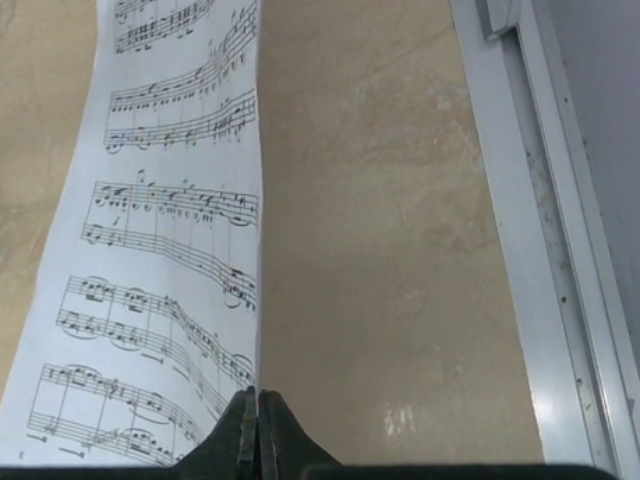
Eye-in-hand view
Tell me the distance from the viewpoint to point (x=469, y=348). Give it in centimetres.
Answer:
25.7 centimetres.
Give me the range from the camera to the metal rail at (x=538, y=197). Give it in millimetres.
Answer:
284 millimetres.
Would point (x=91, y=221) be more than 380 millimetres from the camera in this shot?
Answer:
No.
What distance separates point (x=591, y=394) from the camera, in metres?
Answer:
0.266 metres.
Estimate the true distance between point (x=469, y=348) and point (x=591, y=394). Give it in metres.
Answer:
0.059 metres.
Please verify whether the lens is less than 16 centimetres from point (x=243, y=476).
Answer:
Yes.
